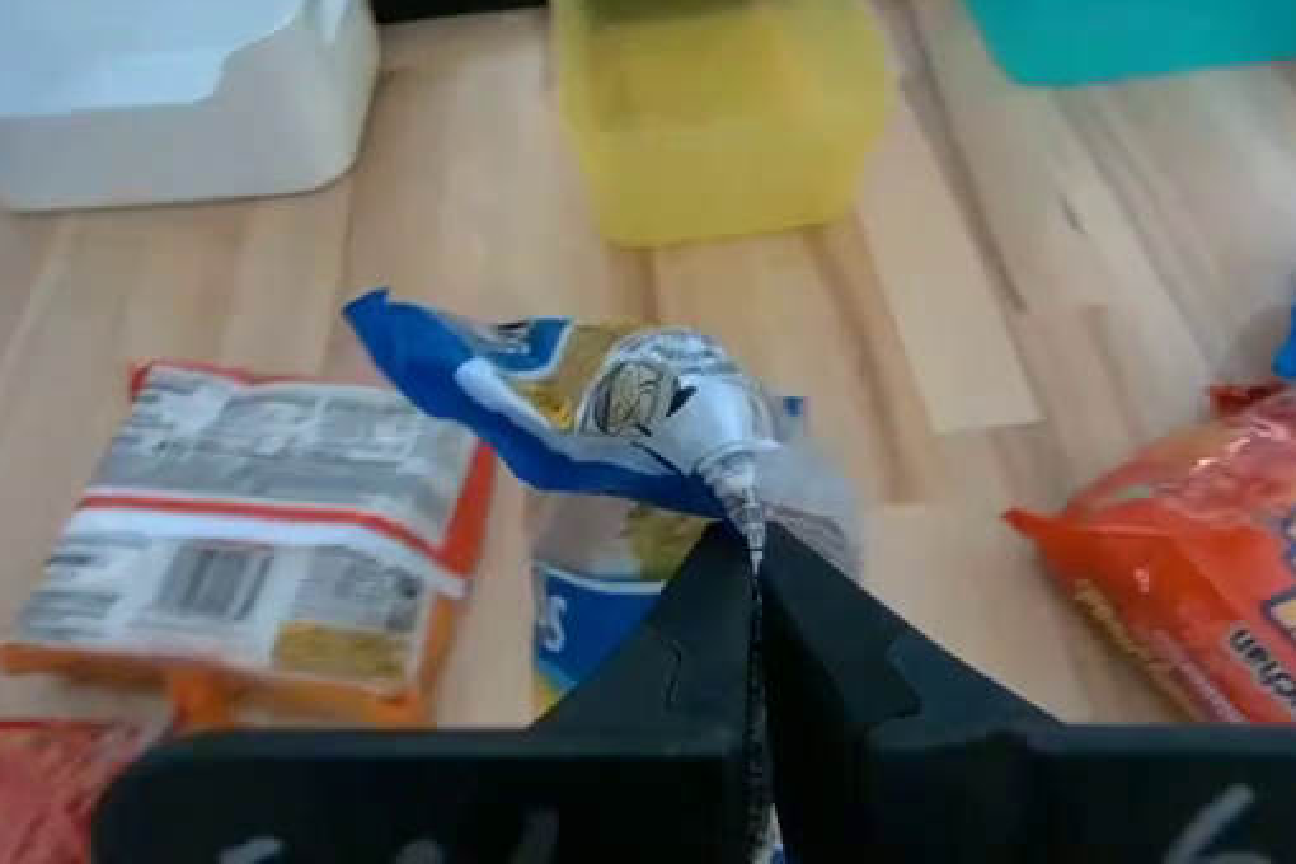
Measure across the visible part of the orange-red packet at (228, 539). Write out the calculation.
Physical size ≈ 12.5 cm
Edges: (84, 497), (459, 608)
Size in pixels = √((459 − 84)² + (608 − 497)²) = 391 px
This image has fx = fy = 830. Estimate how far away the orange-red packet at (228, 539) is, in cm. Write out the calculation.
Distance = focal length × physical size ÷ size in pixels = 830 × 12.5 ÷ 391 = 26.5 cm
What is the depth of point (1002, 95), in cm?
40.2
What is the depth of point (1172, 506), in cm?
23.7
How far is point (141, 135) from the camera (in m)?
0.35
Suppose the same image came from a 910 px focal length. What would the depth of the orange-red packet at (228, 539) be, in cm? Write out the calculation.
Distance = focal length × physical size ÷ size in pixels = 910 × 12.5 ÷ 391 = 29.1 cm
